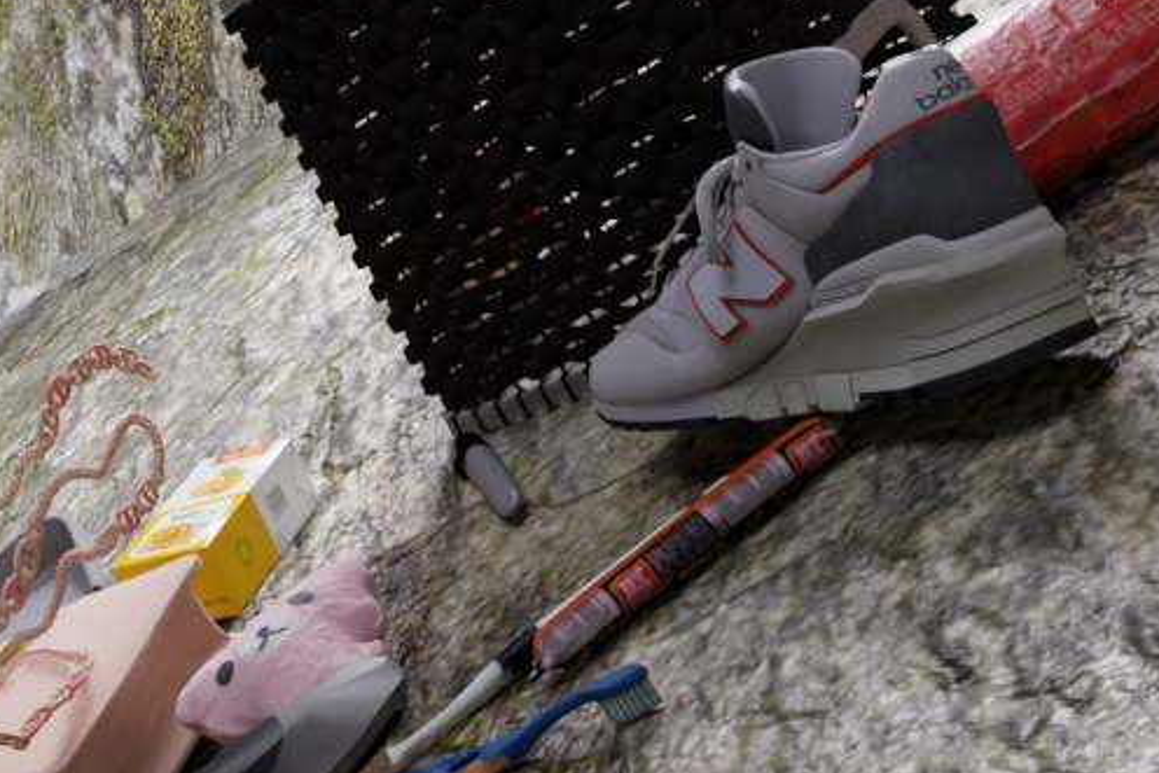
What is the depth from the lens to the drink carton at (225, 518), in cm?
111.3
